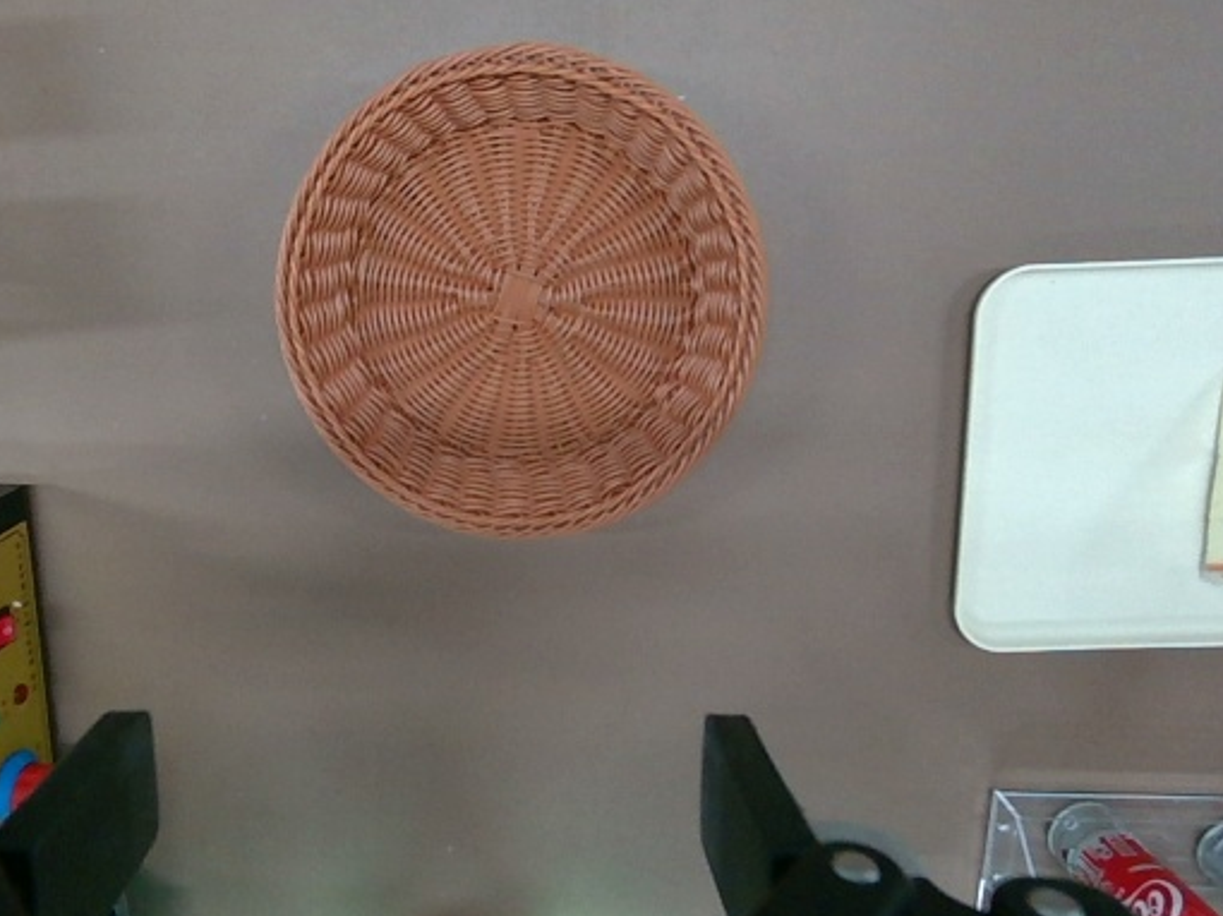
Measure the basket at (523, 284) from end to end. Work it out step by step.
Real span ≈ 29.1 cm
Edges: (348, 463), (694, 117)
Apparent span = sqrt((694 - 348)^2 + (463 - 117)^2) = 489 px
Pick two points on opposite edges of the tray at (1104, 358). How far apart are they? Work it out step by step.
Real span ≈ 26.4 cm
Edges: (1110, 264), (1110, 646)
Apparent span = 646 - 264 = 382 px
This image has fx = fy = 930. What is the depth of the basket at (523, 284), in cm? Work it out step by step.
Depth = focal length * real span / apparent span = 930 * 29.1 / 489 = 55.3 cm
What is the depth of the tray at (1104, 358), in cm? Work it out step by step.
Depth = focal length * real span / apparent span = 930 * 26.4 / 382 = 64.3 cm
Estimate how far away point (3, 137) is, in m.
0.604
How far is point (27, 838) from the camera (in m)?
0.113
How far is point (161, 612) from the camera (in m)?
0.674
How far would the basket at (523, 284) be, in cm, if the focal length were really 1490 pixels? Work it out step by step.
Depth = focal length * real span / apparent span = 1490 * 29.1 / 489 = 88.7 cm
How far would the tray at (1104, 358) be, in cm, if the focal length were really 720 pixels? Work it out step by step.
Depth = focal length * real span / apparent span = 720 * 26.4 / 382 = 49.8 cm
